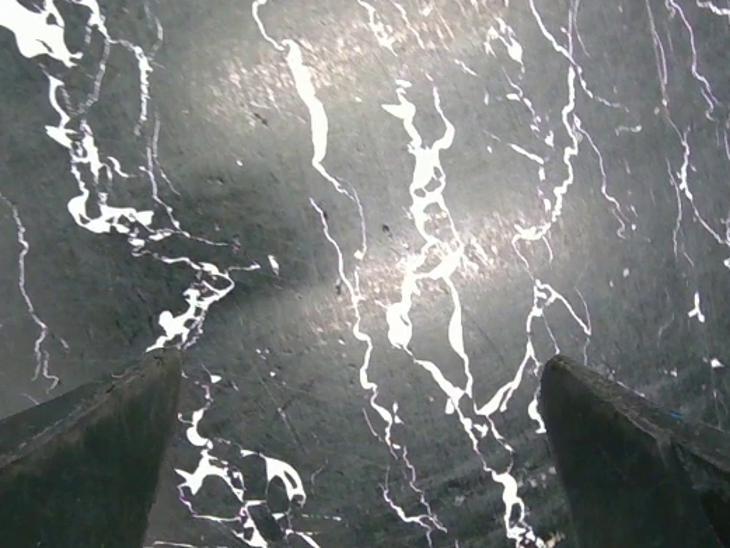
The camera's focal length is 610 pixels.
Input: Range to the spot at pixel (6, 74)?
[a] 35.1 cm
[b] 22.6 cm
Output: b
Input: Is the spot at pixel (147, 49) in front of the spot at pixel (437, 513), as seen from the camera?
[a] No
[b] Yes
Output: b
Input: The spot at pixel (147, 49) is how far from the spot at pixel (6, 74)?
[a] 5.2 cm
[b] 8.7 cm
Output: a
